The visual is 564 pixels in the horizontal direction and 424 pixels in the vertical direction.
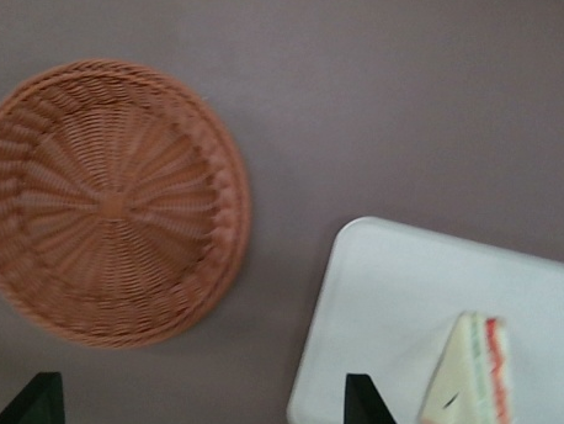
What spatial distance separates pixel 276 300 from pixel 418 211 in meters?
0.185

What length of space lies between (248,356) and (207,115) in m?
0.277

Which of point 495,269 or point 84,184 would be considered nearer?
point 84,184

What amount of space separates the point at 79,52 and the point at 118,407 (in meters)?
0.408

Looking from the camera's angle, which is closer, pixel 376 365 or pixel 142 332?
pixel 142 332

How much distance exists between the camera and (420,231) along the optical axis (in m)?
0.539

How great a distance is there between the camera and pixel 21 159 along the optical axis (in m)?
0.493

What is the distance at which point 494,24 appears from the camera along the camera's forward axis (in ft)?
1.704

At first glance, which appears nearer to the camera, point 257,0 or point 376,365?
point 257,0

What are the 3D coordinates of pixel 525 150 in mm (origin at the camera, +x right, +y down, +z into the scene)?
(260, -65, 536)

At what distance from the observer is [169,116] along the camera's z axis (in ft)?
1.619

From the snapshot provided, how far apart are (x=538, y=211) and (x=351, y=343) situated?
25.1cm

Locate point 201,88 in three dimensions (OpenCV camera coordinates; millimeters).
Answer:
(-87, -133, 512)

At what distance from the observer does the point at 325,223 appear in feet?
1.753

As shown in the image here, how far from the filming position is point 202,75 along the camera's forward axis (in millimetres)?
510

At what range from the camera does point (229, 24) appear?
506 mm

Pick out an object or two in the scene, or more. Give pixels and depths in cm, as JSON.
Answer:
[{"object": "tray", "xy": [387, 295], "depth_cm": 54.5}]

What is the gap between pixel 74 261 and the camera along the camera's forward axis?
514 mm
